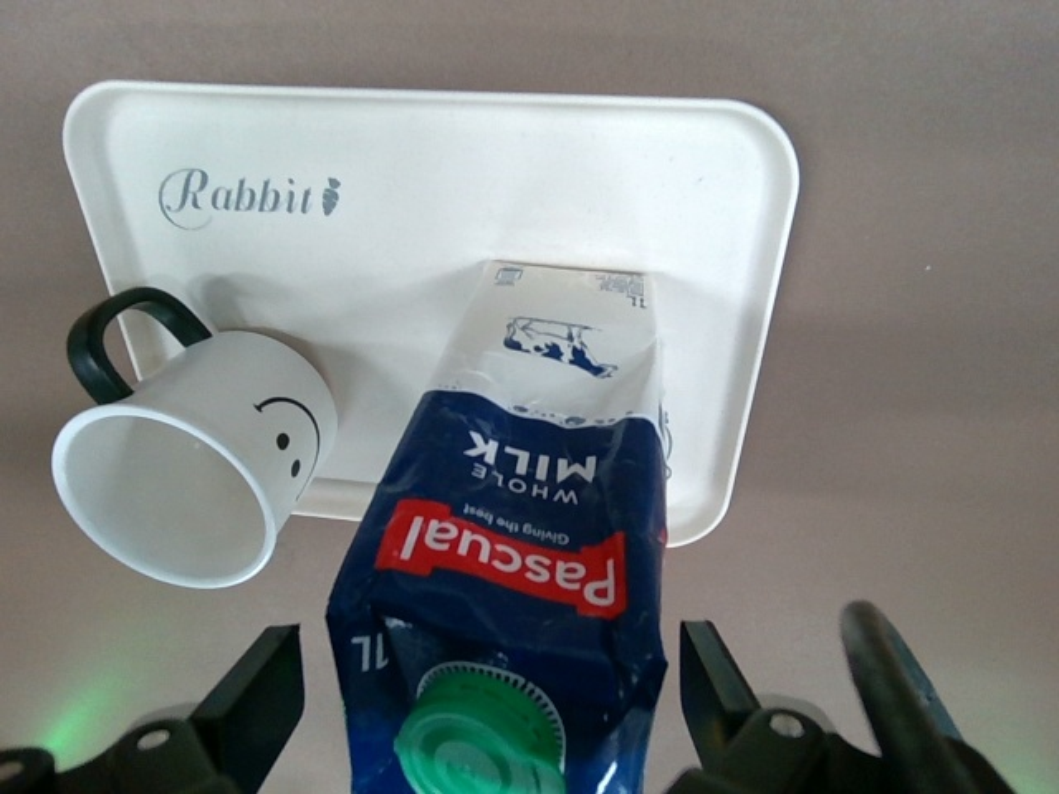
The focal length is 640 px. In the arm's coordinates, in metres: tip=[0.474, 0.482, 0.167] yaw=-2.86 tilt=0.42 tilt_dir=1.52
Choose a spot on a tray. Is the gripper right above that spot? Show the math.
Tray: pixel (730, 248)
Going straight down, the gripper lands at: (557, 354)
Gap right in the picture ≈ 0.073 m
Gap up in the picture ≈ 0.054 m
Picture right, in the arm's axes = (cos(yaw), sin(yaw)) = (cos(-2.86), sin(-2.86)) = (-0.961, -0.278)
Picture up, in the arm's axes = (-sin(yaw), cos(yaw)) = (0.278, -0.961)
Move = gap right · picture right + gap up · picture up = 0.073 · (-0.961, -0.278) + 0.054 · (0.278, -0.961) = (-0.055, -0.072) m
Target = tip + move = (0.474, 0.482) + (-0.055, -0.072) = (0.419, 0.410) m
Distance to move = √((-0.055)² + (-0.072)²) = 0.091 m
Lined up (within 0.02 m)? 0.091 ≥ 0.02, so no
